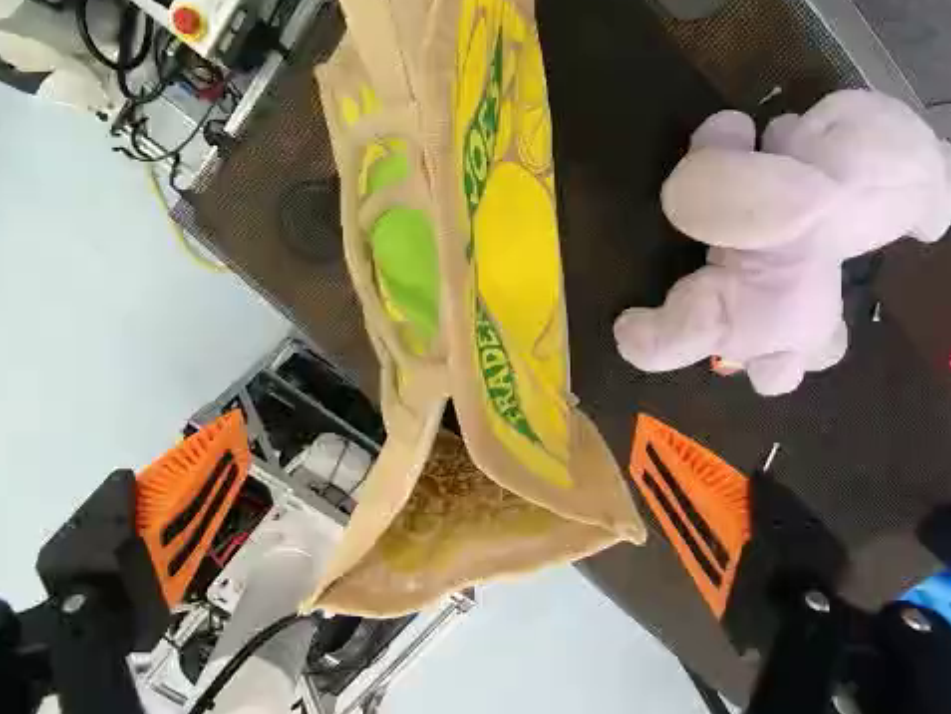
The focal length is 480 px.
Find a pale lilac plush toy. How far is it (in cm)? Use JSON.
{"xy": [850, 176], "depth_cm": 33.9}
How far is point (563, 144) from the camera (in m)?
0.513
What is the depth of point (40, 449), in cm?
134.2
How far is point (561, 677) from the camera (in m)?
1.542
